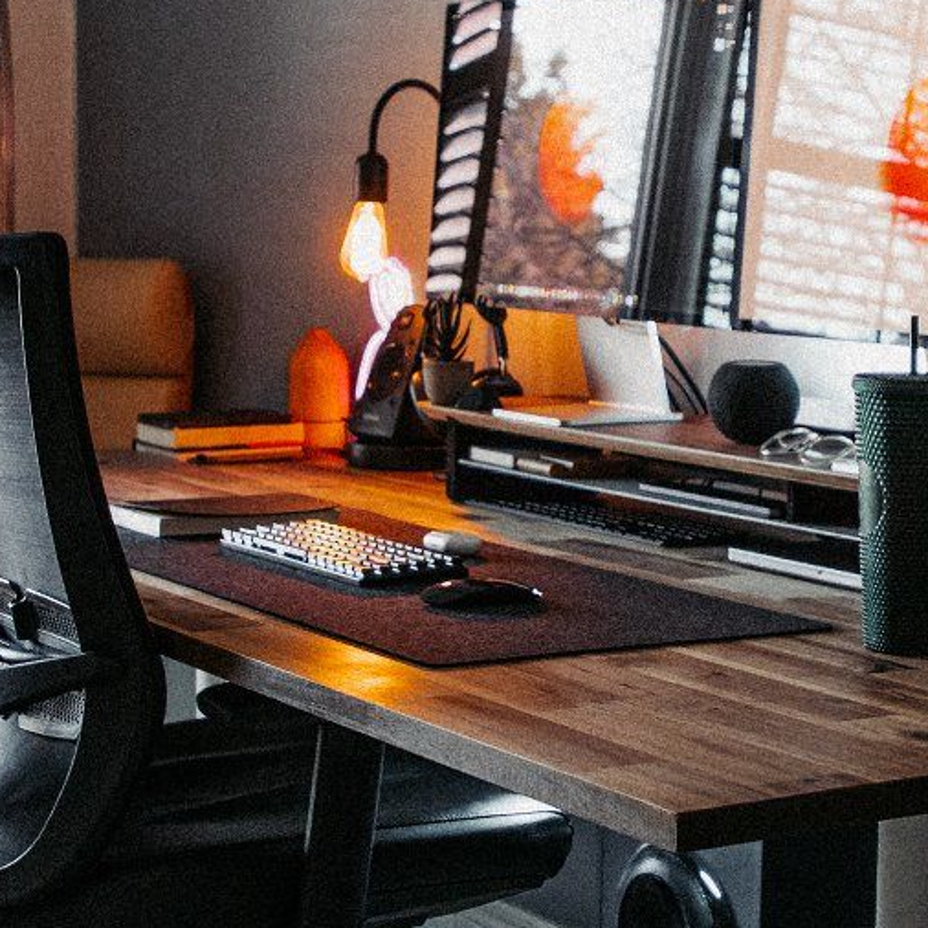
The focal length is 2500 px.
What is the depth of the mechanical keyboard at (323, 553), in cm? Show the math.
Endpoints: (234, 526), (433, 578)
True size ≈ 20.3 cm
Size in the image = sqrt((433 - 234)^2 + (578 - 526)^2) = 206 px
Depth = focal length * true size / size in the image = 2500 * 20.3 / 206 = 246.4 cm
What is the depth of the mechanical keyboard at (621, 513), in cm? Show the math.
Endpoints: (486, 481), (728, 541)
True size ≈ 27.0 cm
Size in the image = sqrt((728 - 486)^2 + (541 - 481)^2) = 249 px
Depth = focal length * true size / size in the image = 2500 * 27.0 / 249 = 271.1 cm
